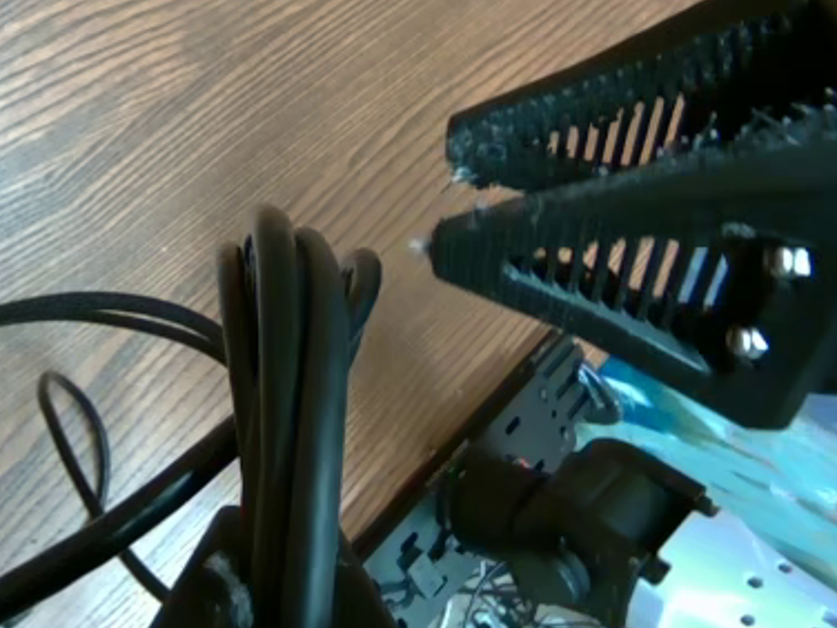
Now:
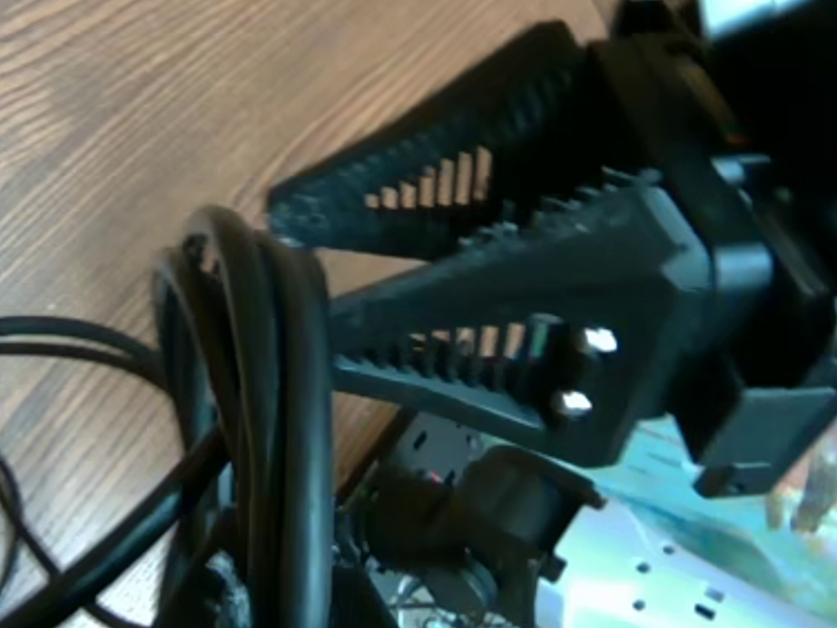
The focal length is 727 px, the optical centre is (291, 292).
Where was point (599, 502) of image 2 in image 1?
[711, 509]
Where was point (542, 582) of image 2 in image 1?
[641, 582]
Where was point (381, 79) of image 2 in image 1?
[511, 50]
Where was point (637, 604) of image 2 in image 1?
[745, 619]
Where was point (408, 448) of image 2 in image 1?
[500, 432]
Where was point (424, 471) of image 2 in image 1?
[514, 456]
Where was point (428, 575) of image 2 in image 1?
[515, 560]
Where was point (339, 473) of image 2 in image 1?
[423, 450]
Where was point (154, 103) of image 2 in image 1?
[281, 55]
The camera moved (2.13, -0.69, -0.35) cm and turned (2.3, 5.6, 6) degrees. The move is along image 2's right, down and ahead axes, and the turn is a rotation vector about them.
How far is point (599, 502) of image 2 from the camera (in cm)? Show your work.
Match in image 1: (711, 509)
Lens distortion: small
With the camera's turn undone = (711, 509) rotated by (-2.3, -5.6, -6) degrees = (646, 489)
Disparity in x = 646 − 599 = 47 px
Pixels from centre = 646 − 291 = 355 px
Depth = (focal length × move right − pixels from centre × move ahead) / disparity = (727 × 2.13 − 355 × (-0.35)) / 47 = (1548.51 − (-124.25)) / 47 = 1672.76 / 47 = 35.6 cm
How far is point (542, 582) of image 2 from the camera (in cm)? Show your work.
Match in image 1: (641, 582)
Lens distortion: small
With the camera's turn undone = (641, 582) rotated by (-2.3, -5.6, -6) degrees = (590, 569)
Disparity in x = 590 − 542 = 48 px
Pixels from centre = 590 − 291 = 299 px
Depth = (focal length × move right − pixels from centre × move ahead) / disparity = (727 × 2.13 − 299 × (-0.35)) / 48 = (1548.51 − (-104.65)) / 48 = 1653.16 / 48 = 34.4 cm
